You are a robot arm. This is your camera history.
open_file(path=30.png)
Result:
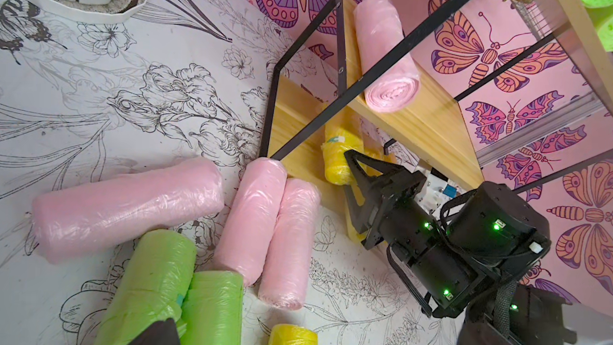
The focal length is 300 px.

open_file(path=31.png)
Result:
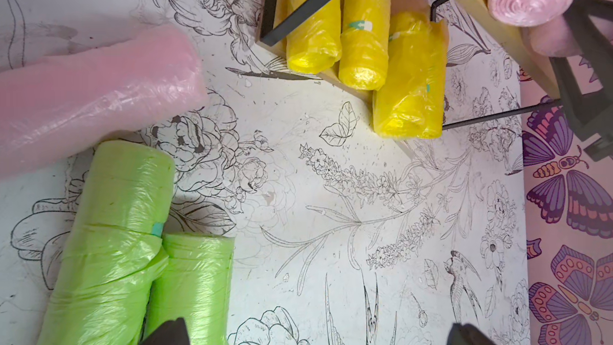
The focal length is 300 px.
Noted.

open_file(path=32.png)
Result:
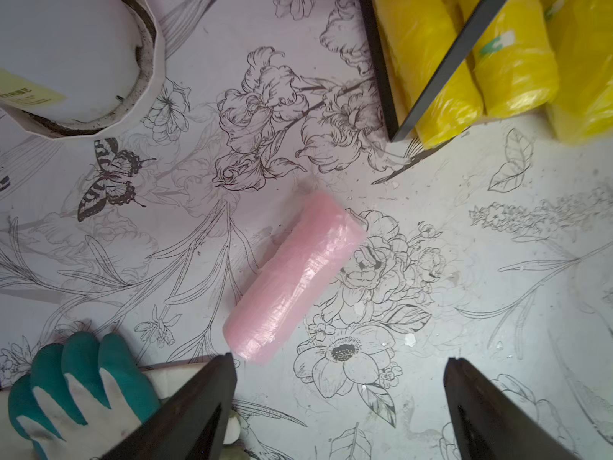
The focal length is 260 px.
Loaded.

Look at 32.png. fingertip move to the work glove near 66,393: left 9.1in, down 5.1in, forward 2.8in
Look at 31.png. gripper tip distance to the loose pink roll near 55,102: 7.4in
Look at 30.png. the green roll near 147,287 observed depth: 8.9in
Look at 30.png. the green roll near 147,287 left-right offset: left 5.1in
